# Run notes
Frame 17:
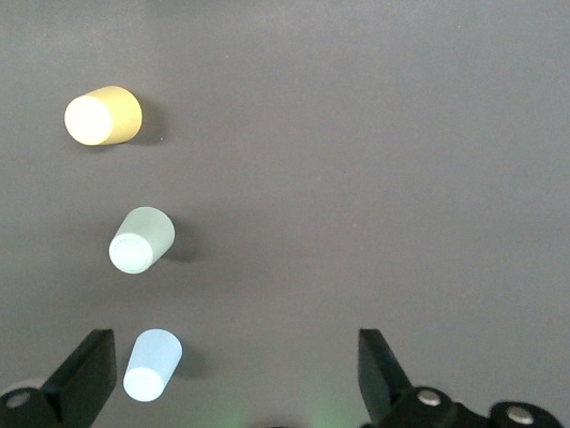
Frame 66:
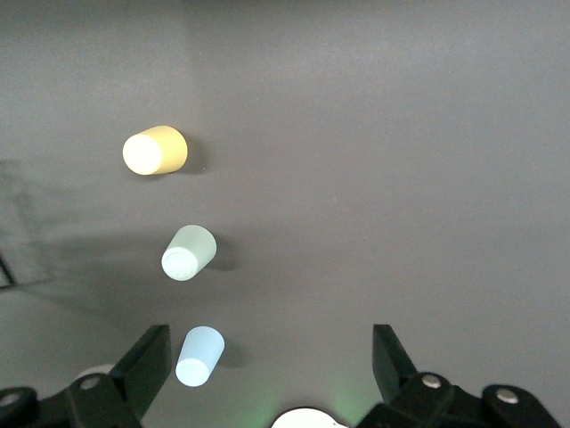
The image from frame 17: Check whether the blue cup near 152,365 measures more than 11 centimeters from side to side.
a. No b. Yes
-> a
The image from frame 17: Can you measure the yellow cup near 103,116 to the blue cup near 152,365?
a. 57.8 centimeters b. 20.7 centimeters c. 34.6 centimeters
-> c
